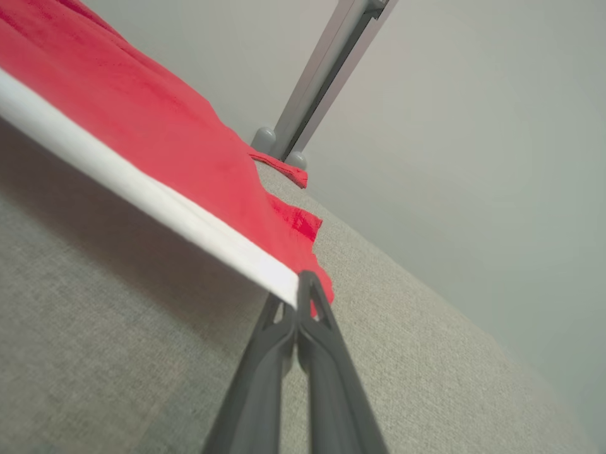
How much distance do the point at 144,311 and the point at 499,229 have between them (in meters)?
0.55

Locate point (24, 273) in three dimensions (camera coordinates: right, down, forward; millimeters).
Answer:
(-108, 18, 113)

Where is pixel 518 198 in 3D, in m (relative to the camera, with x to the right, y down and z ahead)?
(0.326, -0.042, 0.483)

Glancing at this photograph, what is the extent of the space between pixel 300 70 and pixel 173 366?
1.643ft

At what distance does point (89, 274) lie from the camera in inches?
4.95

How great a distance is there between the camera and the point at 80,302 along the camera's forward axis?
0.12 m

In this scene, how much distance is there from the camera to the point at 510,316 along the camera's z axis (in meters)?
0.57

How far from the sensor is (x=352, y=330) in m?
0.19

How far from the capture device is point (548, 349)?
0.58 metres

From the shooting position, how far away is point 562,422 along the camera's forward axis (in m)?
0.25

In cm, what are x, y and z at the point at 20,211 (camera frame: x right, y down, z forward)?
(-12.2, -0.7, 12.7)

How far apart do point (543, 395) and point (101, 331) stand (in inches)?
13.54

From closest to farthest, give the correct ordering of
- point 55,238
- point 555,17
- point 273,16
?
point 55,238 < point 555,17 < point 273,16

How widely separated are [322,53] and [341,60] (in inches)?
1.26

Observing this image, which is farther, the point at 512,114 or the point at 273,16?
the point at 273,16

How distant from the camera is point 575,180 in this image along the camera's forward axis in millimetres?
444

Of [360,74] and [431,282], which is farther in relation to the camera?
[431,282]

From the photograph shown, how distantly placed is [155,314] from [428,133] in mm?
476

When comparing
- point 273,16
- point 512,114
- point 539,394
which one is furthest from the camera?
point 273,16

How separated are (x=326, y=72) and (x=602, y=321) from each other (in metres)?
0.62

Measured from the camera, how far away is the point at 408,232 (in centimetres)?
57.6

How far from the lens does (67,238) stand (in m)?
0.13

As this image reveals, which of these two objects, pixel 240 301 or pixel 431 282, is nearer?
pixel 240 301
